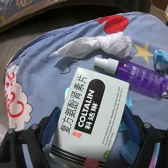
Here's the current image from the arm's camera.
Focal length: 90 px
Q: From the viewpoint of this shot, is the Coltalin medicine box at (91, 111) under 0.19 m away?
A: Yes.
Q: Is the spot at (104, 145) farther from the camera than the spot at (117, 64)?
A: No.
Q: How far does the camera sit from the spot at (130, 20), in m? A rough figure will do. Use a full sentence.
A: From where the picture was taken, the spot at (130, 20) is about 0.18 m away.
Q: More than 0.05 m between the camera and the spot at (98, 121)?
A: Yes.
